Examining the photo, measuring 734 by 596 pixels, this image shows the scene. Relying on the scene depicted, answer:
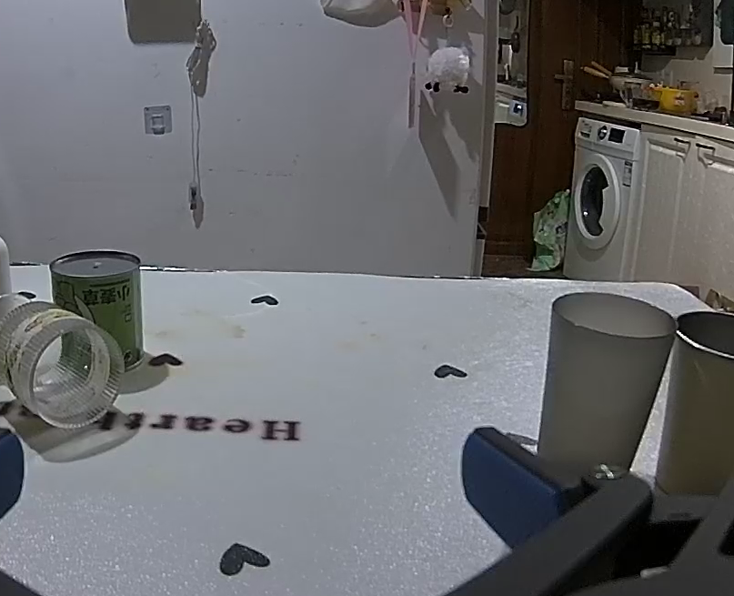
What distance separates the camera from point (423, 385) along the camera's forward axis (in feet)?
1.735

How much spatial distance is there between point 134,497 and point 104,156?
1.085 metres

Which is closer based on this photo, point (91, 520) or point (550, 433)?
point (91, 520)

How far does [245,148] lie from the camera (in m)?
1.309

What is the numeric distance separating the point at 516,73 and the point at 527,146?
0.380m

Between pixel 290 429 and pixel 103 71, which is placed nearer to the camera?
pixel 290 429

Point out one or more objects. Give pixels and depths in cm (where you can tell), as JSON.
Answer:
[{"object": "metal cup", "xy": [719, 403], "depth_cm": 35.1}, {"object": "green tin", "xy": [98, 304]}, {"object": "frosted grey cup", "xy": [603, 379], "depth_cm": 35.4}, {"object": "ribbed stemmed glass", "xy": [57, 368]}, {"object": "white table", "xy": [325, 353], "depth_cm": 57.4}]

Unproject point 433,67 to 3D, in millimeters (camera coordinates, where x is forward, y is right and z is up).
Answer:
(1264, 139, 442)

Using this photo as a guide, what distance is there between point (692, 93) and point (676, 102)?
0.532 ft

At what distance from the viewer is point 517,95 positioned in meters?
3.341

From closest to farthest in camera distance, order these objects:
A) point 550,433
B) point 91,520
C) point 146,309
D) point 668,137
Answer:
point 91,520 < point 550,433 < point 146,309 < point 668,137

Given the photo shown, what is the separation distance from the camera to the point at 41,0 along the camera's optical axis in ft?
3.801

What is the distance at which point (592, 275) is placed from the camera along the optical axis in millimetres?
3011

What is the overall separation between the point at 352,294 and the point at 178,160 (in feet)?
2.404

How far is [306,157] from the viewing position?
132.5 centimetres

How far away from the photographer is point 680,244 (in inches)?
92.31

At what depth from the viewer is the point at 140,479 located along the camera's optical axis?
0.377m

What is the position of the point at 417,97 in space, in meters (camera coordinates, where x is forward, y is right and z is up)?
(1.301, 0.106, 0.392)
